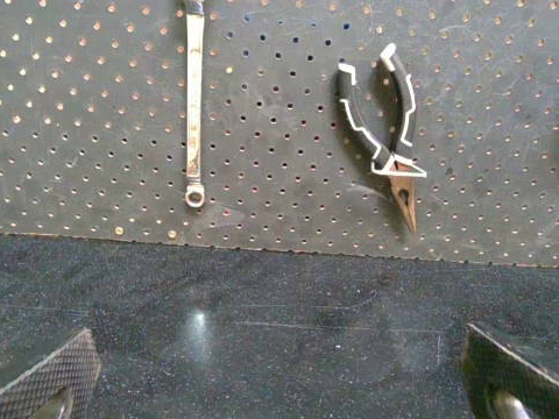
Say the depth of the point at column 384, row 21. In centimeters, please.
29.2 cm
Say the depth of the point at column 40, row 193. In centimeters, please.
34.9 cm
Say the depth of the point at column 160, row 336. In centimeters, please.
27.8 cm
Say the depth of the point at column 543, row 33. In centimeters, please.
29.9 cm
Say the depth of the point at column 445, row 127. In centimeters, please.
32.9 cm
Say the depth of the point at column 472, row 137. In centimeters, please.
33.4 cm
